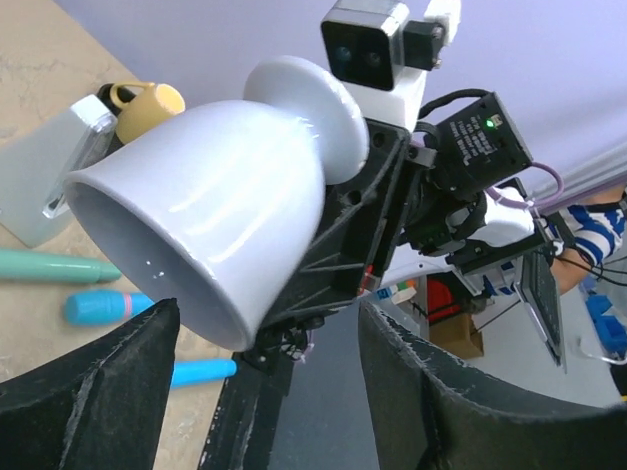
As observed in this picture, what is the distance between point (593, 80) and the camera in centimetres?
70.9

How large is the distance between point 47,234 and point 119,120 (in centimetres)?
24.7

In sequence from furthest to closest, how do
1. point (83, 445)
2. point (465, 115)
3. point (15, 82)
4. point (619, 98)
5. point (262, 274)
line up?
point (619, 98) → point (15, 82) → point (465, 115) → point (262, 274) → point (83, 445)

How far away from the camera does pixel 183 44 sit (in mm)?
746

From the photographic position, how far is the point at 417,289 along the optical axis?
127.2cm

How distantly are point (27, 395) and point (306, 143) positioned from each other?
130mm

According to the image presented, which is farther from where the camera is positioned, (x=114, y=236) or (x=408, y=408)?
(x=114, y=236)

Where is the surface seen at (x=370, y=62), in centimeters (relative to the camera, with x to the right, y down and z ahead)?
(3.0, -9.1, 23.0)

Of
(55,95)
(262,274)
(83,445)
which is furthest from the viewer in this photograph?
(55,95)

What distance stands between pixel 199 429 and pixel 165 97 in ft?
1.603

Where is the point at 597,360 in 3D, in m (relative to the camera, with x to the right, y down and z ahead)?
(1.569, 0.695, 2.438)

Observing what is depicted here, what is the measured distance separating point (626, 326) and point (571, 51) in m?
2.601

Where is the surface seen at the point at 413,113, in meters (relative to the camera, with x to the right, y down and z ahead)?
(0.055, -0.068, 0.243)

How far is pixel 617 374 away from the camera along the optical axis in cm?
241.9

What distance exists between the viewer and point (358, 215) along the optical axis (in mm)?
238

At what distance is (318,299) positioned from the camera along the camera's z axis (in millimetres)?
231

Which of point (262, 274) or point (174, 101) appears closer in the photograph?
point (262, 274)

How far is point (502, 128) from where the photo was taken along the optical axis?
0.895 ft

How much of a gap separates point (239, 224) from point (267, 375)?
0.619 meters

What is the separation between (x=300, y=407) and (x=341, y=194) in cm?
60.6

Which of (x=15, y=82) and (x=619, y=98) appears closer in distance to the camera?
(x=15, y=82)

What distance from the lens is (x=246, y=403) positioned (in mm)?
652

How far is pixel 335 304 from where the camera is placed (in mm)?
233
